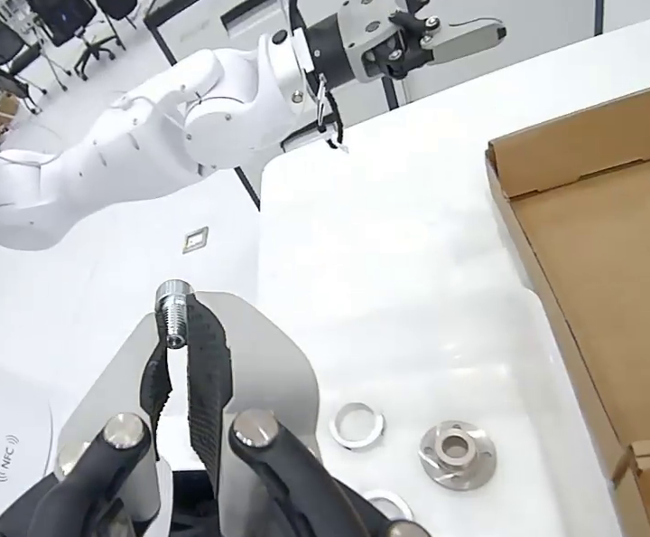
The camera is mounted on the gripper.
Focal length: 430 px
Prompt: In this image, which is closer: the point at (29, 400) or the small threaded fitting at (175, 309)?
Response: The small threaded fitting at (175, 309).

Prompt: distance from camera to the point at (396, 372)?
Response: 43.8cm.

Prompt: In three-dimensional space, how far apart are the small threaded fitting at (175, 309) and the point at (338, 375)?
Response: 35.5cm.

Prompt: I want to know how far the point at (278, 380) is from the point at (495, 165).
Response: 45.2cm.

Prompt: Depth to the point at (514, 274), please.
Response: 46.7cm.

Prompt: i need the depth for the point at (338, 375)
Response: 45.5cm.

Prompt: Going by depth from the camera, is the point at (278, 380) the nearer one relative to the point at (495, 165)? Return a boolean.
Response: True

